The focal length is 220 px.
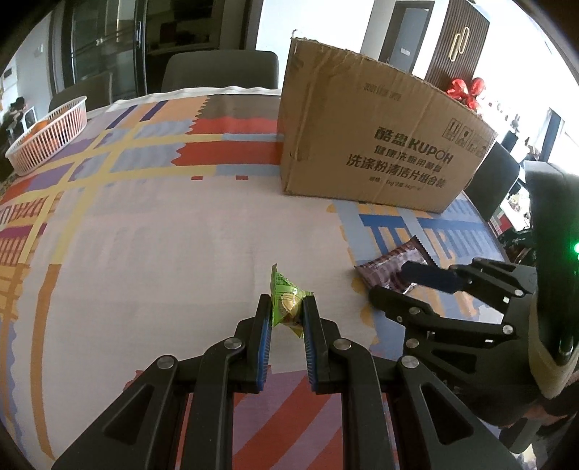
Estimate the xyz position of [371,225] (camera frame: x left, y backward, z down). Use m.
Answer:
(-0.087, -0.217, -0.021)

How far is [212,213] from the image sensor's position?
194 millimetres

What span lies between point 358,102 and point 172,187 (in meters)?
0.193

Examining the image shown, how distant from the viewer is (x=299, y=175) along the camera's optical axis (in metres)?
0.199

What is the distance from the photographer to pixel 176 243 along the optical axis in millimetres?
168

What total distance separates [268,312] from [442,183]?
0.798 ft

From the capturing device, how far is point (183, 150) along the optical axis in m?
0.251

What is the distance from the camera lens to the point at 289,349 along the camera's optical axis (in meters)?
0.135

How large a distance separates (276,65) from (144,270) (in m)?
0.691

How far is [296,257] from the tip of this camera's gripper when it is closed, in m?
0.055

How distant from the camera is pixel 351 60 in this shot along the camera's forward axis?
108 mm

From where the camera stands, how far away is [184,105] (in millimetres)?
363

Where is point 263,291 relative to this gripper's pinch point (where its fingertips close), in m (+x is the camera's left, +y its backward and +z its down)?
(0.016, -0.027, -0.002)

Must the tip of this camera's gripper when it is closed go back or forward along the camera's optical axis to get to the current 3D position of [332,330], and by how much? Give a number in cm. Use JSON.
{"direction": "back", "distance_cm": 4.5}

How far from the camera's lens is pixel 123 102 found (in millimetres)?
396

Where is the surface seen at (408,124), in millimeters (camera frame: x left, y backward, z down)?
(-104, -150, -104)

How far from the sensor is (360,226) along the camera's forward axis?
0.212 metres

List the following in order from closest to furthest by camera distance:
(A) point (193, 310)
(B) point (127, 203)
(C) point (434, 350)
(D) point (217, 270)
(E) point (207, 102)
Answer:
1. (C) point (434, 350)
2. (A) point (193, 310)
3. (D) point (217, 270)
4. (B) point (127, 203)
5. (E) point (207, 102)

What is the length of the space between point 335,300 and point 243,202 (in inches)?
4.80

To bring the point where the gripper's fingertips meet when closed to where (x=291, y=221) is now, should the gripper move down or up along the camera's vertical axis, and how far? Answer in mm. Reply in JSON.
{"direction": "up", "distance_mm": 57}

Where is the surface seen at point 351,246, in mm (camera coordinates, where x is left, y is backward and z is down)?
(-58, -195, 0)

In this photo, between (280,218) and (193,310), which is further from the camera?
(280,218)

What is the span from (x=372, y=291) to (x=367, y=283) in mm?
13

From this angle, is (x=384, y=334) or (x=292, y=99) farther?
(x=292, y=99)

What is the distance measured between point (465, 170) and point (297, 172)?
0.200 m

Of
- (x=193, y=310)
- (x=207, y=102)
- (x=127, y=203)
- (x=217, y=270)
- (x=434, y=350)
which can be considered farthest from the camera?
(x=207, y=102)
